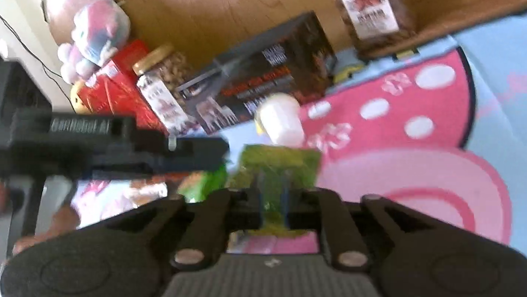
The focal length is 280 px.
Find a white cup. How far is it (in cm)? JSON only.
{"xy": [276, 115], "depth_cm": 25.7}
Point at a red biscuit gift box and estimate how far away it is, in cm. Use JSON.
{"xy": [111, 91], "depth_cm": 50.4}
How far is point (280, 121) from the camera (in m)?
0.252
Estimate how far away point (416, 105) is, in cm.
20.4
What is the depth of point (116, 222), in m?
0.066
